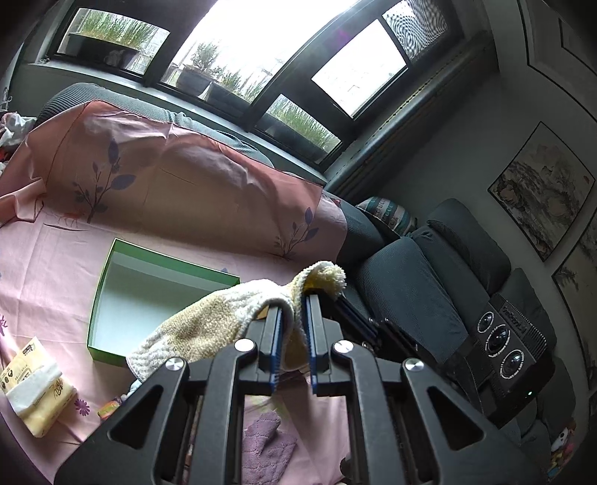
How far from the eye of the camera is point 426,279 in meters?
0.922

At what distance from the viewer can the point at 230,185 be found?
0.565m

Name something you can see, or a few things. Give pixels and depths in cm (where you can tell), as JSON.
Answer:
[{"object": "pink sheet", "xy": [48, 268]}, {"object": "purple cloth", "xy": [265, 444]}, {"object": "open green box", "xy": [164, 263], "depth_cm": 37.7}]

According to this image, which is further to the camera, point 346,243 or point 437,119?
point 437,119

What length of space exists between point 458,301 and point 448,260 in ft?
0.705

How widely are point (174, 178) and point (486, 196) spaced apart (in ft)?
5.063

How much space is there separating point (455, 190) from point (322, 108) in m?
0.963

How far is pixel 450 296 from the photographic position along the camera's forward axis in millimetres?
892

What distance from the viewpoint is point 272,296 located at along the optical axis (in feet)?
0.371

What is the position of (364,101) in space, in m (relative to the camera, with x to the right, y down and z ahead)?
(0.429, -0.940, 1.256)

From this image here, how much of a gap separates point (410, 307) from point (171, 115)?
1.104 meters

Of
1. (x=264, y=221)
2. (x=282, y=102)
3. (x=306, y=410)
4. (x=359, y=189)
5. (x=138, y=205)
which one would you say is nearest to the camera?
(x=306, y=410)

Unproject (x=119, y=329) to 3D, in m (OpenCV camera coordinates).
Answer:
(-0.300, 0.142, 0.273)

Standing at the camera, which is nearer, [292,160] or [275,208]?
[275,208]

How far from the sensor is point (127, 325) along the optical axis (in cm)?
28.9

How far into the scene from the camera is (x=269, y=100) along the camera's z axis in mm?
1015

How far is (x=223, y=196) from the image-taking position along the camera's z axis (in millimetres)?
564

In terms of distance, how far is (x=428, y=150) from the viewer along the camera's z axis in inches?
51.57
